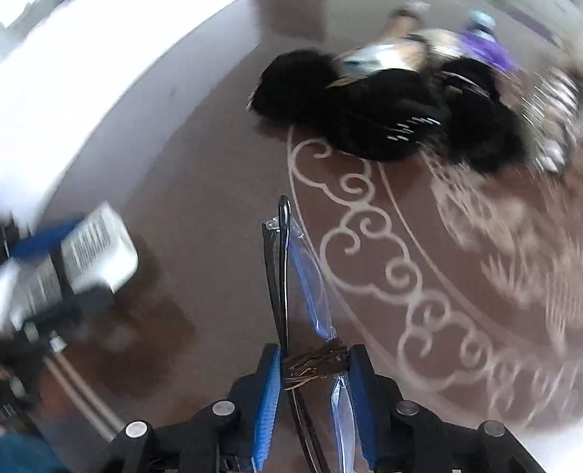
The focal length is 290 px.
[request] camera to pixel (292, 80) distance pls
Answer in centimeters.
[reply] 16.2cm
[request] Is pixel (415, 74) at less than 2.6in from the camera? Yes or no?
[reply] No
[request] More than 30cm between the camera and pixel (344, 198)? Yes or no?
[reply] No
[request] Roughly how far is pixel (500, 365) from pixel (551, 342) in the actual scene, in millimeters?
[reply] 43mm
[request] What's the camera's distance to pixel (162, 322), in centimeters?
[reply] 14.2cm
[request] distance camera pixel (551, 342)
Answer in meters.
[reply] 0.111m
